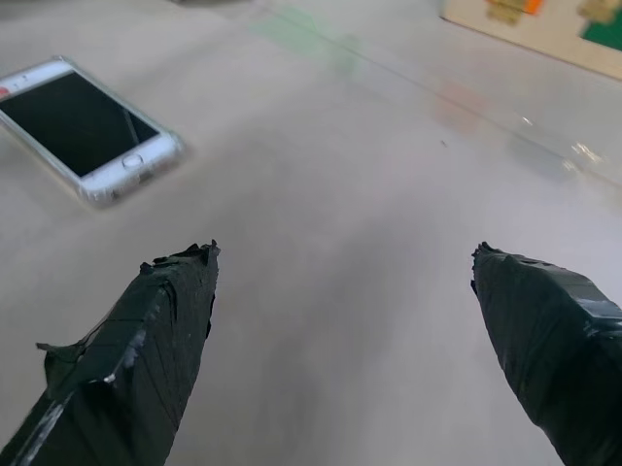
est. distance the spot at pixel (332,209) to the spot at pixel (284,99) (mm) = 90
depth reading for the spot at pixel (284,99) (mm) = 231
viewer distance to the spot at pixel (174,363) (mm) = 70
